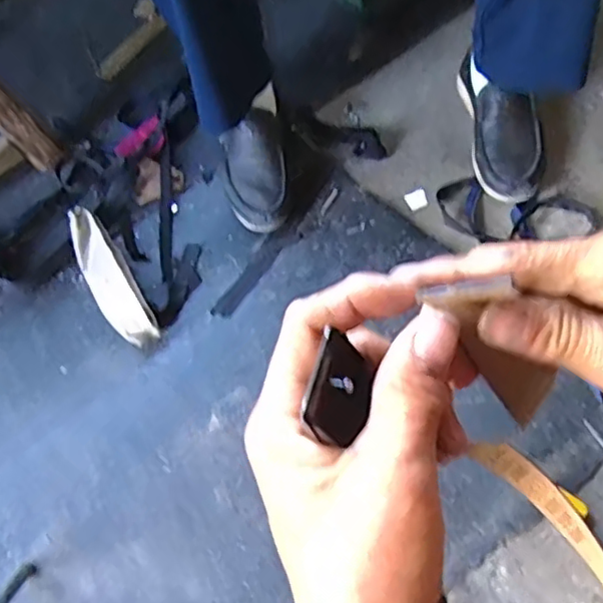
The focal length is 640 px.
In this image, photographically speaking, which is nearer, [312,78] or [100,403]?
[100,403]

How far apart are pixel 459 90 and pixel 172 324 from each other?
527 millimetres

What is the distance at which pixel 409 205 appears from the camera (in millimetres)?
890

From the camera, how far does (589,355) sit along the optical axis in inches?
9.23

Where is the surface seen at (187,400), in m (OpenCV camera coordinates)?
(-0.137, 0.119, 0.778)

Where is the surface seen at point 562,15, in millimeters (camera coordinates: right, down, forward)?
(304, -333, 753)

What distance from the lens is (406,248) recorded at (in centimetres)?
85.0

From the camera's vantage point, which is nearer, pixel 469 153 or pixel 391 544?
pixel 391 544

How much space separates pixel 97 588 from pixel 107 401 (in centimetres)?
20.7

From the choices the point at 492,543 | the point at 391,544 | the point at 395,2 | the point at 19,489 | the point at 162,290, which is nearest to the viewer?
the point at 391,544

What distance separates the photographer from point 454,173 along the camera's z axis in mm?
907

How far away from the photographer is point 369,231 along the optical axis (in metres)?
0.861

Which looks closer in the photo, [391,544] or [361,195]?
[391,544]

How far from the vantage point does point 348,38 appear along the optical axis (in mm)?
1023

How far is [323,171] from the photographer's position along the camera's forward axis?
2.972 ft

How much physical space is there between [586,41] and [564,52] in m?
0.027

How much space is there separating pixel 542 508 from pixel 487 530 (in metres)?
0.062

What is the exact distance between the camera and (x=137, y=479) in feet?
2.402

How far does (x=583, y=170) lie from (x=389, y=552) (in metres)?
0.820

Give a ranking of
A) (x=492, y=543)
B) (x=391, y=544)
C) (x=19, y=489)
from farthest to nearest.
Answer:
(x=19, y=489) > (x=492, y=543) > (x=391, y=544)

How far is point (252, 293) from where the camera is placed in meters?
0.839

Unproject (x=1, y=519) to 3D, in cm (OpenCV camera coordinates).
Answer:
(-34.1, 24.8, 73.2)

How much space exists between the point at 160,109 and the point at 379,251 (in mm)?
376
